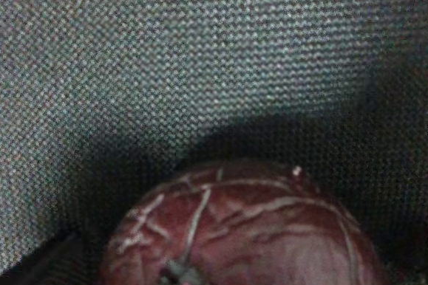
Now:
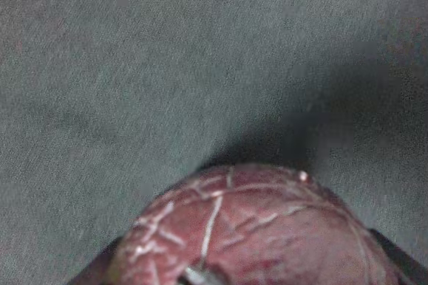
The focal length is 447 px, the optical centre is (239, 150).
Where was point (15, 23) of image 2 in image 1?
out of view
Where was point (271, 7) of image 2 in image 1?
out of view
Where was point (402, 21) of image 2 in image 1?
out of view
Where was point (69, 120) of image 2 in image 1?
out of view
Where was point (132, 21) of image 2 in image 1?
out of view
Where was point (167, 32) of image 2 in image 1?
out of view
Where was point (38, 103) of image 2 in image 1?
out of view
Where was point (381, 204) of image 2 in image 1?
out of view
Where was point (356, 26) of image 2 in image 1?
out of view
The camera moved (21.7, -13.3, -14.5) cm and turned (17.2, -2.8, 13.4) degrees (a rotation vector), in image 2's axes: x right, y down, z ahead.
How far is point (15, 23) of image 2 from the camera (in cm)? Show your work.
Match in image 1: out of view, so can't triangulate
Depth ≈ 25.4 cm
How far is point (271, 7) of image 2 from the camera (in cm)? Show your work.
Match in image 1: out of view, so can't triangulate
Depth ≈ 25.9 cm
